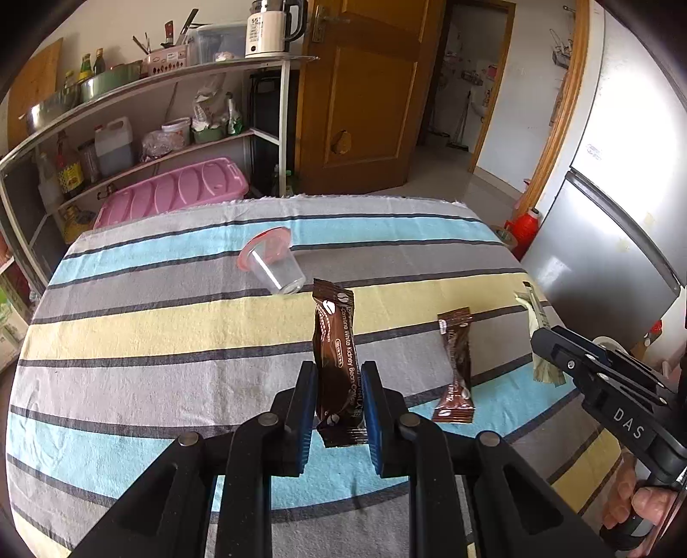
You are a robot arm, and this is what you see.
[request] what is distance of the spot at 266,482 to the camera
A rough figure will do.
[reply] Looks like 5 cm.
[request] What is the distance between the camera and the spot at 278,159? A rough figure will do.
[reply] The depth is 86 cm.
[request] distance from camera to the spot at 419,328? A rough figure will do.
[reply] Depth: 19 cm.
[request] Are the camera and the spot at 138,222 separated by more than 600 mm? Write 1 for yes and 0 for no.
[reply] 0
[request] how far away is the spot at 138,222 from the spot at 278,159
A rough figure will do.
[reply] roughly 75 cm
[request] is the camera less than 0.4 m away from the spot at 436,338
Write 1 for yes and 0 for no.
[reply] 1
